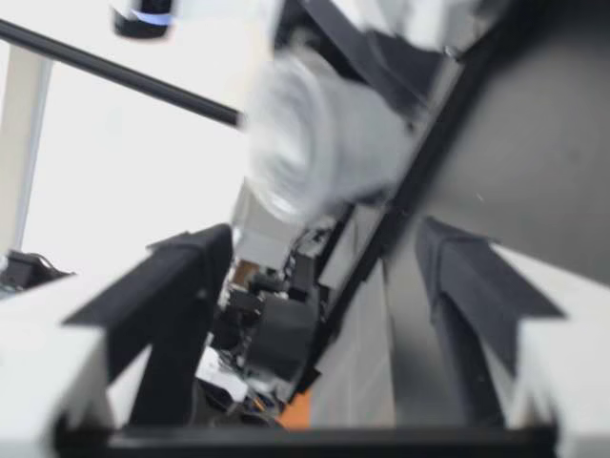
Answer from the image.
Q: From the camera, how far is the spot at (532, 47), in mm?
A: approximately 469 millimeters
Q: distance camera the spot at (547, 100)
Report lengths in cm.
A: approximately 41.1 centimeters
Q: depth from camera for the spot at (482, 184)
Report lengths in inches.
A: approximately 18.4 inches
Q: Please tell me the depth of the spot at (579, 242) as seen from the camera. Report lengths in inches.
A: approximately 12.5 inches
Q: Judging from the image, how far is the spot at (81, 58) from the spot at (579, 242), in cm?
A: approximately 63.1 centimeters
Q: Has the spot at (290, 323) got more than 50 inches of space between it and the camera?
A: no
